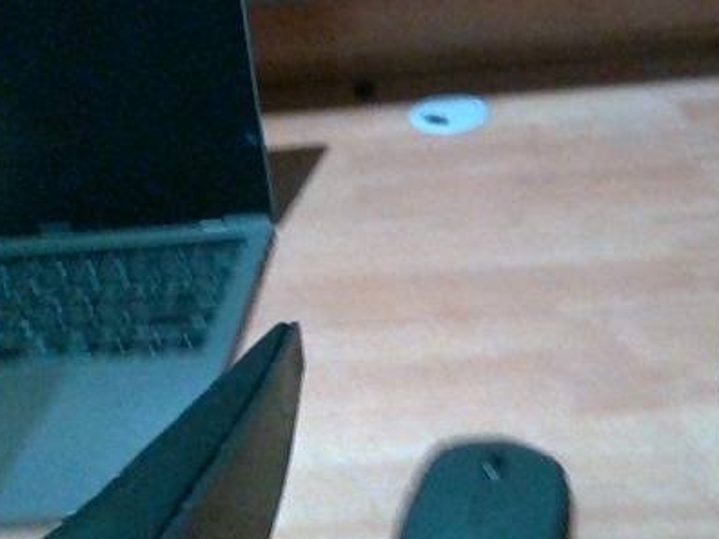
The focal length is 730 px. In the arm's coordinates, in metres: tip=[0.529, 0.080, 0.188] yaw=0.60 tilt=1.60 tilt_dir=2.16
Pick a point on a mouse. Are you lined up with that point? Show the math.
Mouse: at (489, 509)
Going straight down, the gripper lands: below the picture
Gap right in the picture: about -0.012 m
Gap up in the picture: about 0.094 m
Picture right, in the arm's axes = (cos(yaw), sin(yaw)) = (cos(0.60), sin(0.60)) = (0.825, 0.565)
Picture up, in the arm's axes = (-sin(yaw), cos(yaw)) = (-0.565, 0.825)
Move = gap right * picture right + gap up * picture up = -0.012 * (0.825, 0.565) + 0.094 * (-0.565, 0.825) = (-0.063, 0.071) m
Target = tip + move = (0.529, 0.080) + (-0.063, 0.071) = (0.466, 0.151) m
Distance to move = sqrt((-0.063)^2 + 0.071^2) = 0.095 m
Lined up (within 0.02 m)? 0.095 >= 0.02, so no
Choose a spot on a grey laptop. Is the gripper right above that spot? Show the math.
Grey laptop: at (53, 342)
Going straight down, the gripper lands: below the picture
Gap right in the picture: about -0.245 m
Gap up in the picture: about 0.230 m
Picture right, in the arm's axes = (cos(yaw), sin(yaw)) = (cos(0.60), sin(0.60)) = (0.825, 0.565)
Picture up, in the arm's axes = (-sin(yaw), cos(yaw)) = (-0.565, 0.825)
Move = gap right * picture right + gap up * picture up = -0.245 * (0.825, 0.565) + 0.230 * (-0.565, 0.825) = (-0.332, 0.051) m
Target = tip + move = (0.529, 0.080) + (-0.332, 0.051) = (0.197, 0.131) m
Distance to move = sqrt((-0.332)^2 + 0.051^2) = 0.336 m
Lined up (within 0.02 m)? 0.336 >= 0.02, so no
